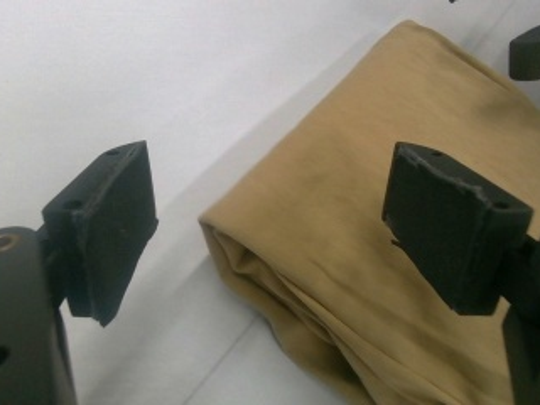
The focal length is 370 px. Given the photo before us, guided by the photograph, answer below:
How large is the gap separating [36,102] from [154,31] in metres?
0.07

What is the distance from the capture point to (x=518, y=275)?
0.07 metres

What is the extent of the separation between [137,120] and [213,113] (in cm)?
3.5

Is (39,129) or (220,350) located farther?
(39,129)

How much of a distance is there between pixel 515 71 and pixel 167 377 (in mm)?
181

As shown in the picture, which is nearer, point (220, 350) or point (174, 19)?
point (220, 350)

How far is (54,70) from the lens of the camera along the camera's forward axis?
16.0 centimetres

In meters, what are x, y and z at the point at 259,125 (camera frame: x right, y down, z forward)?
(-0.006, -0.036, 0.173)

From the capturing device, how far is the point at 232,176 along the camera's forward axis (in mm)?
159

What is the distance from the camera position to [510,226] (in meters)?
0.07

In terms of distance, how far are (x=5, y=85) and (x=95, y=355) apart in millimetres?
123

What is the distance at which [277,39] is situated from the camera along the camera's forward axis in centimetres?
19.9

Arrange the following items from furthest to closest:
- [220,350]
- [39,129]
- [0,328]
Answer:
[39,129]
[220,350]
[0,328]

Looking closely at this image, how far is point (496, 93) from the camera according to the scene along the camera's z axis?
0.19 meters

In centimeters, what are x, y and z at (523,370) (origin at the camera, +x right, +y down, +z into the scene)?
(4.5, 3.0, 6.8)

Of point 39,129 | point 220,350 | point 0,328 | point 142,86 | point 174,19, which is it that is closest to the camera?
point 0,328

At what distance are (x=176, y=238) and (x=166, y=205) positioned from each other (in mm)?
15

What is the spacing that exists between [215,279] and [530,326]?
97 millimetres

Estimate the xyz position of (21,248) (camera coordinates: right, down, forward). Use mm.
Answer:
(-48, 9, 66)

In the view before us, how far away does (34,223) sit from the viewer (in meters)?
0.13

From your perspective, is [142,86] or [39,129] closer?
[39,129]

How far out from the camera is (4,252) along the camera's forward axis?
6.5 cm

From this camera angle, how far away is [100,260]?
7.6 centimetres
